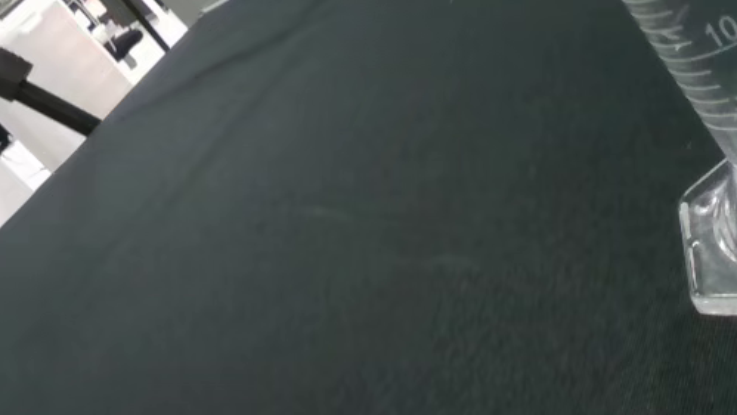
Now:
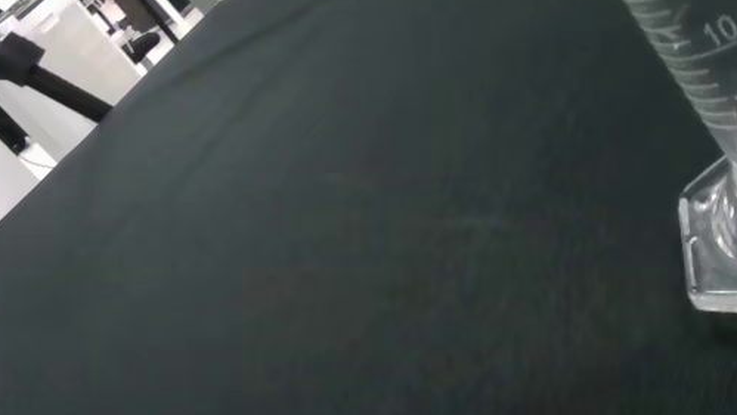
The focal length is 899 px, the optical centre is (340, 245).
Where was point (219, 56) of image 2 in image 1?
[203, 74]
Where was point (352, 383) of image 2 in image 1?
out of view
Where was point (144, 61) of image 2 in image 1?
[126, 58]
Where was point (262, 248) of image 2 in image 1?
[248, 279]
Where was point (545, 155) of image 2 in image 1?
[511, 199]
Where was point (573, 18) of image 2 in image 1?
[539, 60]
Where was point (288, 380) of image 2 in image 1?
[275, 413]
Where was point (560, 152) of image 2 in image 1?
[524, 197]
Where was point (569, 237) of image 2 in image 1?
[530, 282]
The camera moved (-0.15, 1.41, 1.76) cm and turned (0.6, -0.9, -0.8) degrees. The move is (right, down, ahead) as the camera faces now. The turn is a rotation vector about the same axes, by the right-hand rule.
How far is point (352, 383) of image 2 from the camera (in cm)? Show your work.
Match in image 1: out of view, so can't triangulate
Depth by eye ≈ 21.4 cm
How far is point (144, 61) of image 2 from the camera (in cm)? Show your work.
Match in image 1: (126, 58)
Lens distortion: small
Corrected for the turn = (126, 58) rotated by (-0.6, 0.9, 0.8) degrees = (144, 66)
Parallax in y = 66 − 61 = 5 px, too small to triangulate
Depth by eye ≈ 354.2 cm
